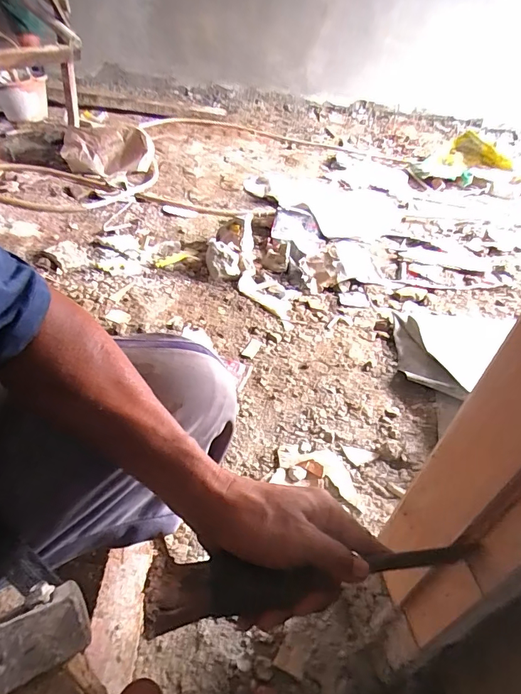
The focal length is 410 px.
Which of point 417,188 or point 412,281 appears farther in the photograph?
point 417,188

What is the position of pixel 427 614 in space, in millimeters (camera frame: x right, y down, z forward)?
(154, 247, 382)

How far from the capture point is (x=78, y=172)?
5.237ft

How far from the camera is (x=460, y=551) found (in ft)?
1.029

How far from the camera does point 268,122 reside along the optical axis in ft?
7.913

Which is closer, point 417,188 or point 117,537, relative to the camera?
point 117,537

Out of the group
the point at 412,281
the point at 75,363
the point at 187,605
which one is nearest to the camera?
the point at 187,605

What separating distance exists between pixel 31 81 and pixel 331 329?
5.612ft

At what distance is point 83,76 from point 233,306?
1.828 m

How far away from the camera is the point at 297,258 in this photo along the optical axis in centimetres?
137.5

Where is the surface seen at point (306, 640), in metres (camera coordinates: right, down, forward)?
(0.058, 0.369, 0.521)

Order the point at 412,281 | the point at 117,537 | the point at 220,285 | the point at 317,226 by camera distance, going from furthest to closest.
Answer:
the point at 317,226, the point at 412,281, the point at 220,285, the point at 117,537

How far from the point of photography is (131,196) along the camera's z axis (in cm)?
152.2

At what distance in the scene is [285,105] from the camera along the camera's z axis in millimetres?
2406

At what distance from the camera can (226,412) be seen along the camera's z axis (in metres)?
0.395

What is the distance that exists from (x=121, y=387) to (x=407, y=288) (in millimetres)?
1208

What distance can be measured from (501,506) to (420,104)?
2680 millimetres

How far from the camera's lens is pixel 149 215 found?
1491mm

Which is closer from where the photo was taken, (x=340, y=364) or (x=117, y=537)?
(x=117, y=537)

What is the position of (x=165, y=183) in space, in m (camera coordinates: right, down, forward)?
(-0.405, -0.696, 1.764)

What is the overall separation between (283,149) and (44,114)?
1.169 m

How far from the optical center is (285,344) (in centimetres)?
106.9

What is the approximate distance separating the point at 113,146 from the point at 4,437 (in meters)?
1.540
